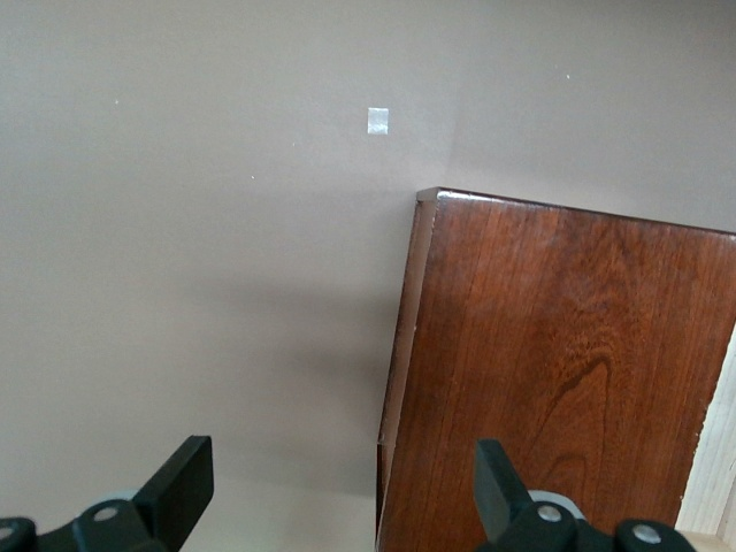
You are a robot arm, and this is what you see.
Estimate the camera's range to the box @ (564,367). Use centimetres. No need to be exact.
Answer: 36 cm, roughly.
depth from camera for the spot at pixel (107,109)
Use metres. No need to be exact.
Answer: Approximately 0.53 m.
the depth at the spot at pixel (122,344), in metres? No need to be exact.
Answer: It's roughly 0.58 m from the lens.
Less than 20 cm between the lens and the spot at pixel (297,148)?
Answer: Nope
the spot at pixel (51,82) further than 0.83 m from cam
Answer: Nope
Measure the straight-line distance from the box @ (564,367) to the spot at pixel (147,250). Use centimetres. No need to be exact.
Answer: It's about 50 cm.
